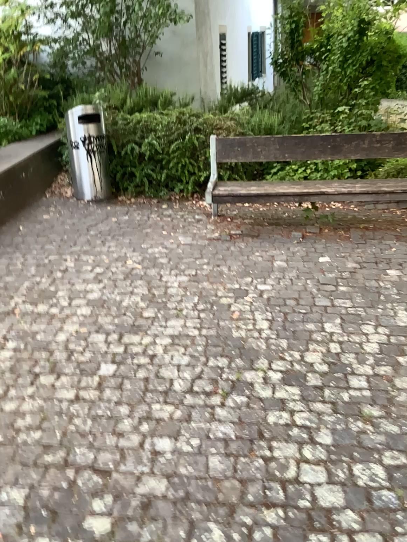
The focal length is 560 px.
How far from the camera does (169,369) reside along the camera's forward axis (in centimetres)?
271

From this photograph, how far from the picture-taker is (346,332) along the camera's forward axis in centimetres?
302

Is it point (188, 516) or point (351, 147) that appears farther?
point (351, 147)

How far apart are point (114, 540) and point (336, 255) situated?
280cm

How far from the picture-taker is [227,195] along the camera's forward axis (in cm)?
454

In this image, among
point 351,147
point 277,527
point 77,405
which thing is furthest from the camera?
point 351,147

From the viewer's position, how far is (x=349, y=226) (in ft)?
15.2

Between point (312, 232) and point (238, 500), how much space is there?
9.90 ft

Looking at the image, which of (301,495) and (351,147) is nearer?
(301,495)

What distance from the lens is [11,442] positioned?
87.3 inches

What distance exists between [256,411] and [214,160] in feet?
9.29

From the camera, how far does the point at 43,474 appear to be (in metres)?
2.05

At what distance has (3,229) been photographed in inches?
188

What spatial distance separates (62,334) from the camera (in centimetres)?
305

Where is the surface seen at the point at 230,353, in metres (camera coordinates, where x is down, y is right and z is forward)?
(0.42, 0.14, 2.84)

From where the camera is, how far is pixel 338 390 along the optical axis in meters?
2.52

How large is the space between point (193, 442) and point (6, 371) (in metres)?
1.06

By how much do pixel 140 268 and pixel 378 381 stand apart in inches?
74.5

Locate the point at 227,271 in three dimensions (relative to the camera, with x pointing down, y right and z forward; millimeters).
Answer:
(3, 167, 3848)

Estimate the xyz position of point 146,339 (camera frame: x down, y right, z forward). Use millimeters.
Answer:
(366, -304, 2979)

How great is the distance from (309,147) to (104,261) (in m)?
2.03

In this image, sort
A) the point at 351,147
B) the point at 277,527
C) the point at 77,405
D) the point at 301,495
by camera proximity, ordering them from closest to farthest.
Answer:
the point at 277,527, the point at 301,495, the point at 77,405, the point at 351,147
